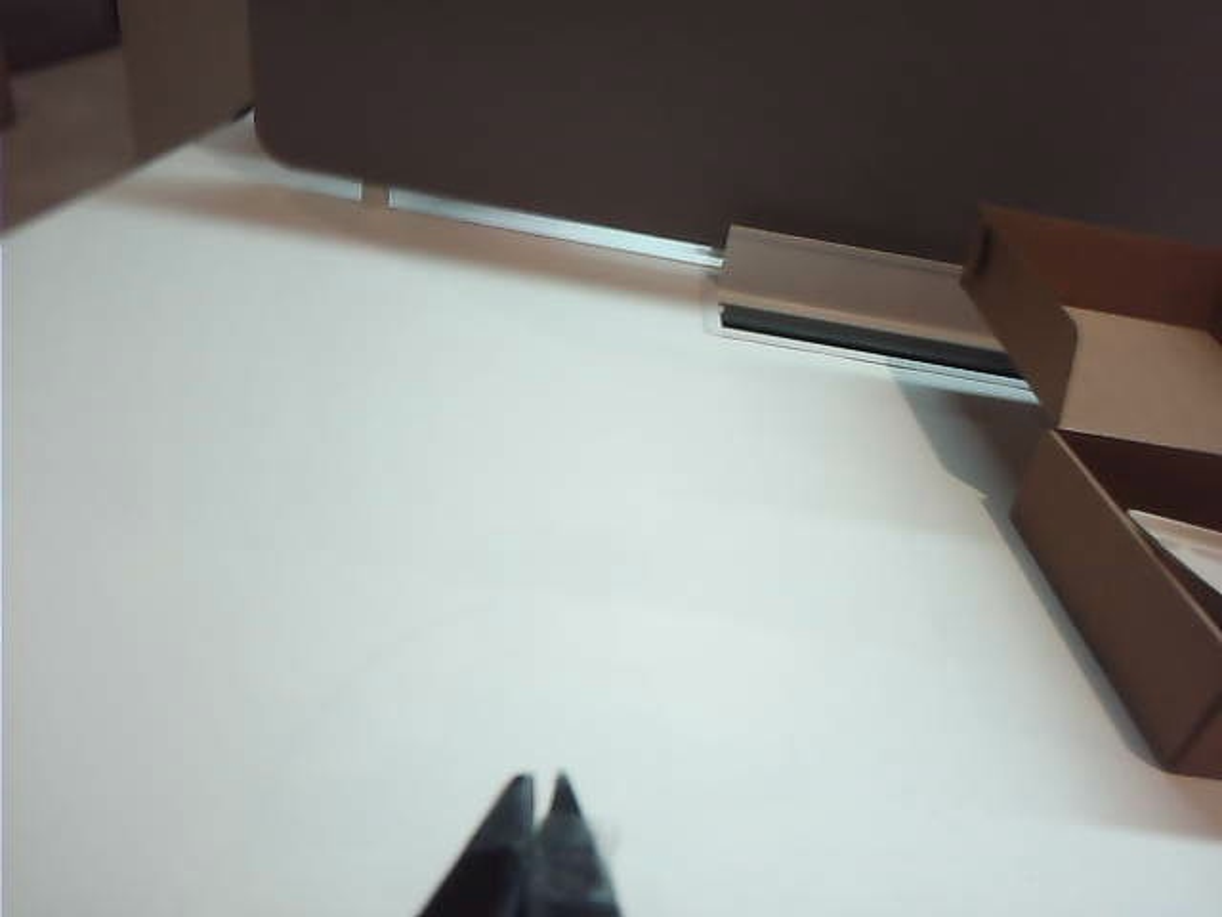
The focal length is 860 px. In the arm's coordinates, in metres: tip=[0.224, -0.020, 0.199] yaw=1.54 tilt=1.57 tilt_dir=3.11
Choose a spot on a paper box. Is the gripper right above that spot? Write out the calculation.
Paper box: pixel (1116, 591)
Where the gripper would land: below the image
Gap right in the image ~ 0.271 m
Gap up in the image ~ 0.277 m
Image right, in the arm's axes = (cos(yaw), sin(yaw)) = (cos(1.54), sin(1.54)) = (0.031, 1.000)
Image up, in the arm's axes = (-sin(yaw), cos(yaw)) = (-1.000, 0.031)
Move = gap right * image right + gap up * image up = 0.271 * (0.031, 1.000) + 0.277 * (-1.000, 0.031) = (-0.269, 0.280) m
New position = tip + move = (0.224, -0.020) + (-0.269, 0.280) = (-0.045, 0.260) m
Length of the move = sqrt((-0.269)**2 + 0.280**2) = 0.388 m
Lined up (within 0.02 m)? 0.388 >= 0.02, so no
